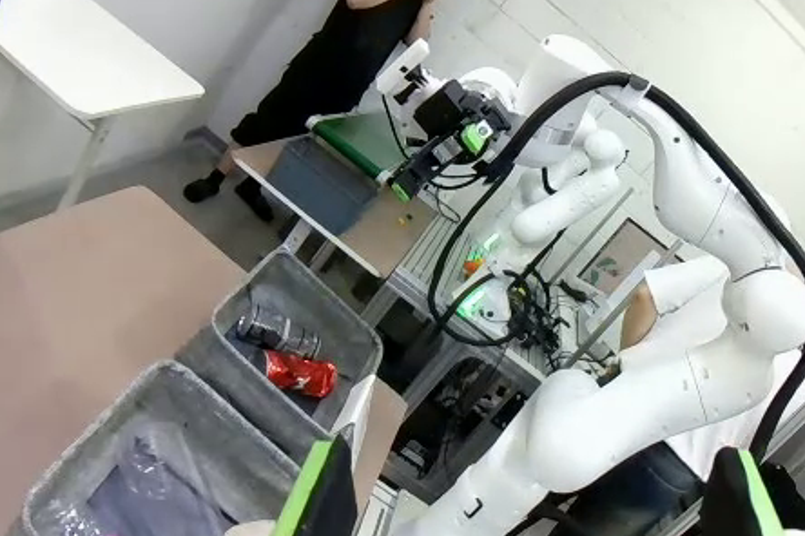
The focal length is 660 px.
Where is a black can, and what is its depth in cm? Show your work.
Position in the image: (261, 326)
Edge pixels: (242, 318), (319, 349)
Span in the image = √((319 − 242)² + (349 − 318)²) = 83 px
True span ≈ 12.6 cm
Depth = focal length × true span ÷ span in the image = 660 × 12.6 ÷ 83 = 100.2 cm
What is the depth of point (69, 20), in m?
1.260
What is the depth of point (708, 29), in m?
3.260
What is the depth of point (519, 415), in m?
0.956
